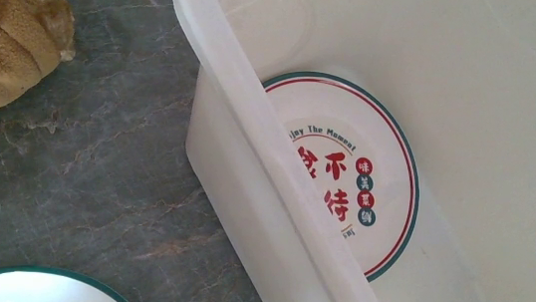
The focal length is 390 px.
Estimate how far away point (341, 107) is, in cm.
34.1
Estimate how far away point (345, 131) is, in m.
0.34
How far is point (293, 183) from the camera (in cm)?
13.3
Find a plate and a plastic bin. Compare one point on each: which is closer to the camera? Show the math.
Plate: pixel (352, 147), depth ≈ 34.3 cm
Plastic bin: pixel (460, 42), depth ≈ 28.5 cm
Depths: 28.5 < 34.3
Closer: plastic bin
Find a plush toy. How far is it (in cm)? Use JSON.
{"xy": [4, 14], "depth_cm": 20.9}
